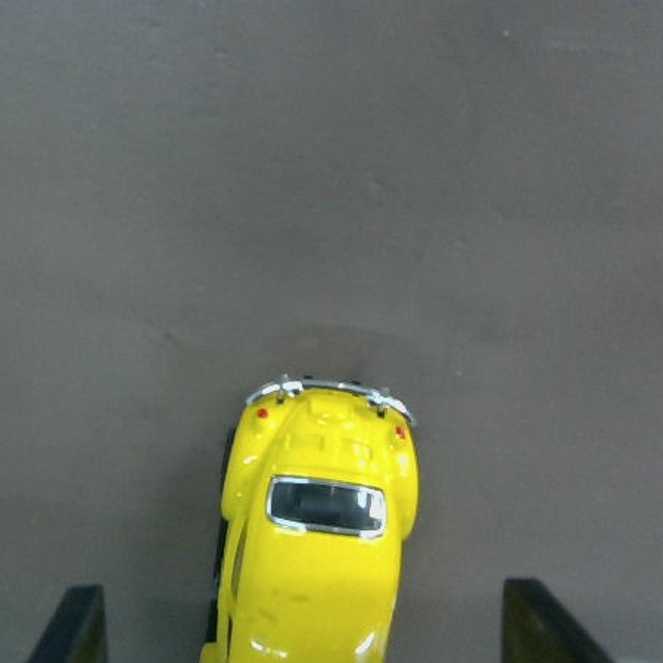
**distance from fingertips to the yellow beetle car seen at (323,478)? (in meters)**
Looks like 0.033 meters.

